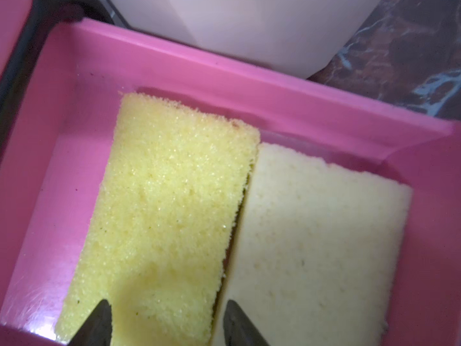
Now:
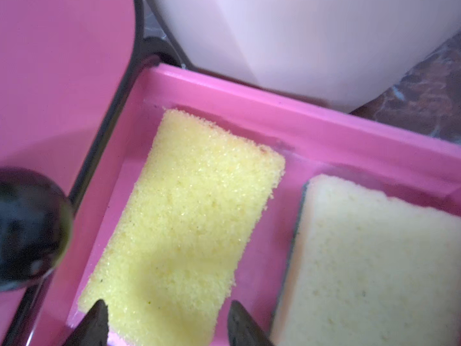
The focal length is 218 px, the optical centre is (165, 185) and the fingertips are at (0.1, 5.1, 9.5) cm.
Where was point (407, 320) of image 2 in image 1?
[343, 285]
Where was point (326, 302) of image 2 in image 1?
[267, 274]
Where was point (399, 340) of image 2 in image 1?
[336, 305]
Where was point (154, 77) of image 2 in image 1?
[82, 36]
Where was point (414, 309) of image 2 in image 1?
[349, 274]
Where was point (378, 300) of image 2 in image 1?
[316, 267]
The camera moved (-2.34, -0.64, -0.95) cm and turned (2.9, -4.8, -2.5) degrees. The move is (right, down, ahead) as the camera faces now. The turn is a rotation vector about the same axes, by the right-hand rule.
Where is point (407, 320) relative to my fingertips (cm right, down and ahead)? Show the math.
In image 1: (343, 285)
Lens distortion: small
Without the rotation = (343, 285) rotated by (-2.9, 4.8, 2.5) degrees = (376, 316)
Parallax in x = 376 - 407 = -31 px
Pixels from centre = 376 - 165 = 211 px
Depth = (focal length * move right - pixels from centre * move ahead) / parallax = (218 * (-2.34) - 211 * (-0.95)) / (-31) = (-510.12 - (-200.45)) / (-31) = -309.67 / (-31) = 10.0 cm
Right of the camera ≈ 11.2 cm
Down from the camera ≈ 5.8 cm
From the fingertips = (right, down, depth) - fingertips = (11.2, 5.8, 10.0) - (0.1, 5.1, 9.5) = (11.1, 0.7, 0.5) cm
Between the fingers? no
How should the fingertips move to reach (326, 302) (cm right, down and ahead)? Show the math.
In image 1: (267, 274)
Lens distortion: small
Without the rotation = (267, 274) rotated by (-2.9, 4.8, 2.5) degrees = (288, 297)
Parallax in x = 288 - 326 = -38 px
Pixels from centre = 288 - 165 = 123 px
Depth = (focal length * move right - pixels from centre * move ahead) / parallax = (218 * (-2.34) - 123 * (-0.95)) / (-38) = (-510.12 - (-116.85)) / (-38) = -393.27 / (-38) = 10.3 cm
Right of the camera ≈ 7.7 cm
Down from the camera ≈ 5.1 cm
From the fingertips = (right, down, depth) - fingertips = (7.7, 5.1, 10.3) - (0.1, 5.1, 9.5) = (7.6, 0.0, 0.8) cm
Between the fingers? no
